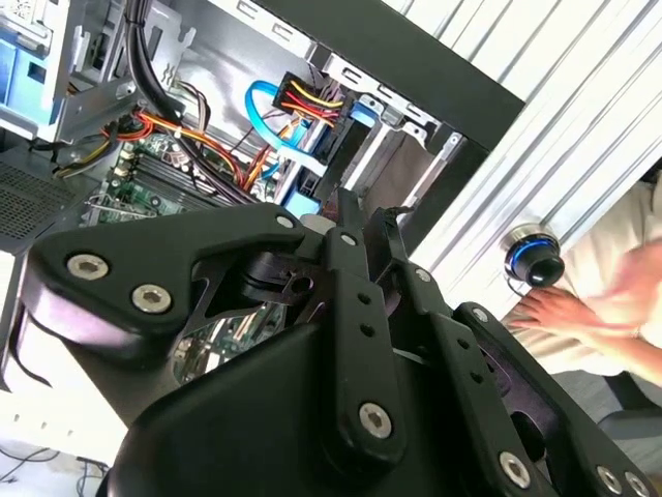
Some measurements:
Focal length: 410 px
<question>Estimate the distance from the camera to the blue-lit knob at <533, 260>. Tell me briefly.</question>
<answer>Its depth is about 0.464 m.</answer>
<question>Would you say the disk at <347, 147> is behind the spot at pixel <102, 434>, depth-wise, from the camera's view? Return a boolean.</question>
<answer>True</answer>
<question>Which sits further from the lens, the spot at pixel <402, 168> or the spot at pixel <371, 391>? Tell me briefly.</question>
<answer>the spot at pixel <402, 168></answer>
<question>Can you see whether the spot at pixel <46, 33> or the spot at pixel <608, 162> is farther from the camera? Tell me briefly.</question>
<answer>The spot at pixel <608, 162>, I'd say.</answer>
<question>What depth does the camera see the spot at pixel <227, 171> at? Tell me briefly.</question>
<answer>The spot at pixel <227, 171> sits about 0.411 m away.</answer>
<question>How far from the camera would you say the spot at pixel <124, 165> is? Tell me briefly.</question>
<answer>Around 0.401 m.</answer>
